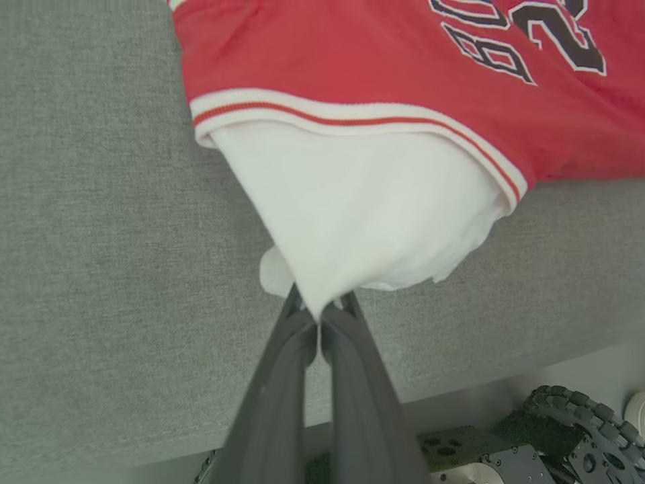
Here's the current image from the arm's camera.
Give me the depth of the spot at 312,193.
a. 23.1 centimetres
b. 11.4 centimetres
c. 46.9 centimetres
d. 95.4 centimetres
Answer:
b.
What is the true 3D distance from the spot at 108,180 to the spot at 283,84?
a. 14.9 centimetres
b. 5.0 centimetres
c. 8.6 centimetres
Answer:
c.
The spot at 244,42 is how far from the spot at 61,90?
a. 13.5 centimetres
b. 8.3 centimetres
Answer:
b.
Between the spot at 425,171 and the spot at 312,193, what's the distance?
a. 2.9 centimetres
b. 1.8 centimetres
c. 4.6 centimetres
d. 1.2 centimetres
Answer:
c.
